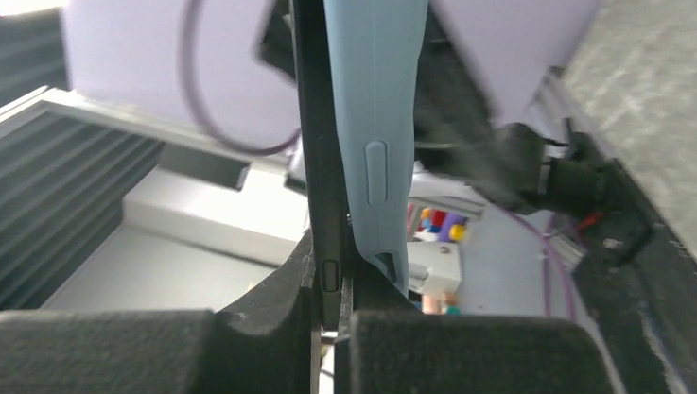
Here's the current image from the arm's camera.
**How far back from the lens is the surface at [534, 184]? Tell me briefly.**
The surface at [534, 184] appears at a camera distance of 43.2 cm.

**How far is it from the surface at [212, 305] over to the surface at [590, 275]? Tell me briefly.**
distance from the surface at [212, 305] to the surface at [590, 275] is roughly 311.6 cm

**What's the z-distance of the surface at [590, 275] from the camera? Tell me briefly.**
The surface at [590, 275] has a depth from the camera of 44.3 cm.

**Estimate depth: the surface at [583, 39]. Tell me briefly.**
The surface at [583, 39] is at a depth of 63.7 cm.

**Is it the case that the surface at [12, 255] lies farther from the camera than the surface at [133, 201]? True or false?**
false

